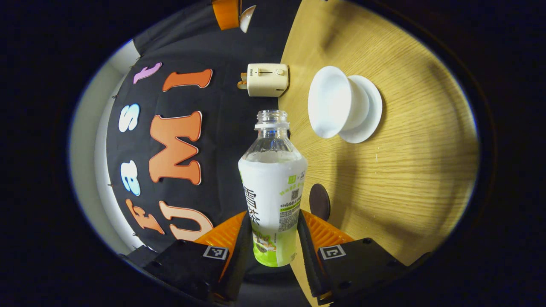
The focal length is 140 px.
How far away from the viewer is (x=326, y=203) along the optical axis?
0.21m

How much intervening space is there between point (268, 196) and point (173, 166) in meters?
0.58

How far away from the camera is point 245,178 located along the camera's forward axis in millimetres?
94

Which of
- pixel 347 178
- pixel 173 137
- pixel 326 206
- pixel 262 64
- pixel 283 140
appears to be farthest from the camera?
pixel 173 137

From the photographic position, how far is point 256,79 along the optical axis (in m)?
0.39

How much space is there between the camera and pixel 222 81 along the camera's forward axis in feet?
1.72

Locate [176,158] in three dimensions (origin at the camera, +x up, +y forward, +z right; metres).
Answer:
(-0.013, 0.483, -0.413)

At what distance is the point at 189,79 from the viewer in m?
0.49

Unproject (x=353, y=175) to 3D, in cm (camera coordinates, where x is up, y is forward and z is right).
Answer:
(-2.7, 14.5, 9.9)

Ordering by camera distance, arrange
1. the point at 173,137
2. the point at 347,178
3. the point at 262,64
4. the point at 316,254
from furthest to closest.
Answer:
the point at 173,137
the point at 262,64
the point at 347,178
the point at 316,254

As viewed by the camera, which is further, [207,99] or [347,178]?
[207,99]

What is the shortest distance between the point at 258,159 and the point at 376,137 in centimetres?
11.6

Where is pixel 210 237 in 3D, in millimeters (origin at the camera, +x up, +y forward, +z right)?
(-72, 80, -48)

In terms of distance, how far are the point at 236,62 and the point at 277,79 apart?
326 mm

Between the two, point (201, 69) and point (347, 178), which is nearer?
point (347, 178)

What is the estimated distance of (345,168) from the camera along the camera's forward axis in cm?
16.3

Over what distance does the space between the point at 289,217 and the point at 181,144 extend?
0.58 metres

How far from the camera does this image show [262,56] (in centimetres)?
50.1

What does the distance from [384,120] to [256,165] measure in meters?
0.12

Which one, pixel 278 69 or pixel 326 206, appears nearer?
pixel 326 206

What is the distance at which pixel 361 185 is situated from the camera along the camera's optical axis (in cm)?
12.9

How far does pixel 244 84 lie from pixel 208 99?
0.20 meters

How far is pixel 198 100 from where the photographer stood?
52.6 cm
